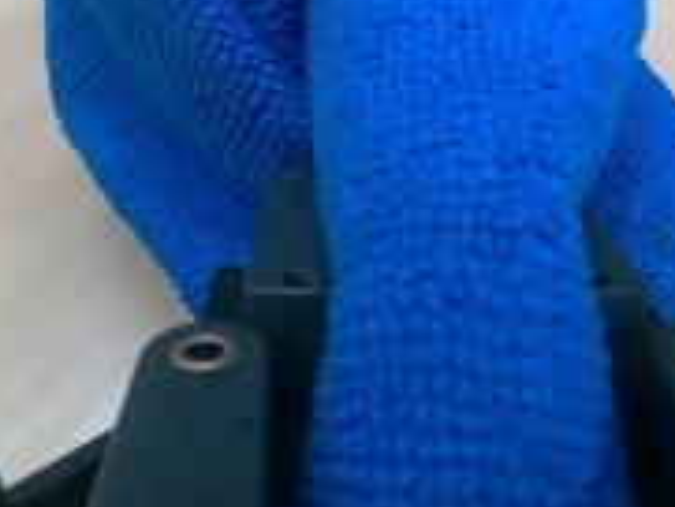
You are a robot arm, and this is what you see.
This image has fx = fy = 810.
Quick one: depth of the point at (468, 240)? Approx. 74 millimeters.
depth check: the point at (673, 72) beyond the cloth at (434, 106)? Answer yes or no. Yes.
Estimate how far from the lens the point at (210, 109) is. Approx. 103 millimeters.
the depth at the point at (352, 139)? Approx. 81 millimeters.
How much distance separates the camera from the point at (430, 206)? Approx. 76 millimeters.
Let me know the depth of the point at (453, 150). Approx. 77 millimeters.
